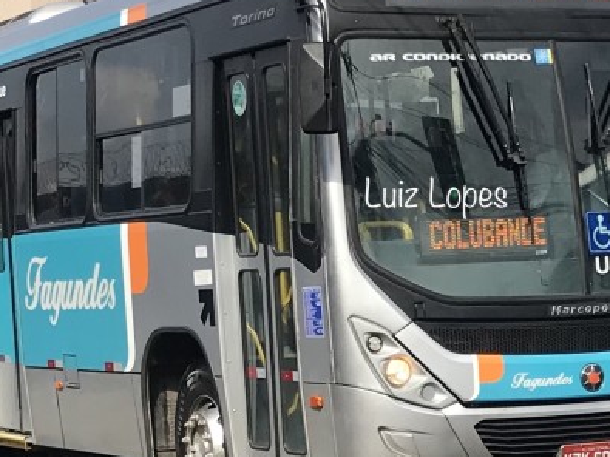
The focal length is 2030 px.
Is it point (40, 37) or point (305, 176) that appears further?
point (40, 37)

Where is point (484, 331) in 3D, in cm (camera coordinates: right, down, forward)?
(92, 53, 1046)

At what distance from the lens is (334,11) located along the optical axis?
10.6 metres

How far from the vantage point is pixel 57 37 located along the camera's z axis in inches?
562

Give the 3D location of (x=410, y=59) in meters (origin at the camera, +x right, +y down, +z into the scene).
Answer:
(0.55, -0.89, 10.70)

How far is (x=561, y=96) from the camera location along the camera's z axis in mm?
10862

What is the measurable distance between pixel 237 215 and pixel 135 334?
5.50 ft

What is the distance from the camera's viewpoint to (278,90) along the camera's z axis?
1109cm

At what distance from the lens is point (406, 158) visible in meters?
10.6

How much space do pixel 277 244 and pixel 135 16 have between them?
2.64 metres

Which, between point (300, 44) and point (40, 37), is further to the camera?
point (40, 37)

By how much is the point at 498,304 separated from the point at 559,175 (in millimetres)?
814

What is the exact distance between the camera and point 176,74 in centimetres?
1239

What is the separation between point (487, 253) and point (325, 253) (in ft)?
2.77

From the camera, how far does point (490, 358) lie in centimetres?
1044

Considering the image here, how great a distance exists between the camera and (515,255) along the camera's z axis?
10592 mm

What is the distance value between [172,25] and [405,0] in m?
2.11

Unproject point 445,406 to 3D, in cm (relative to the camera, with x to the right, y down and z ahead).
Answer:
(72, 91, 1038)

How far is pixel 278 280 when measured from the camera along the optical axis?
11043 mm

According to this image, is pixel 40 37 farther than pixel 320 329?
Yes

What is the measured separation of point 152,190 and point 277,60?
1.86m
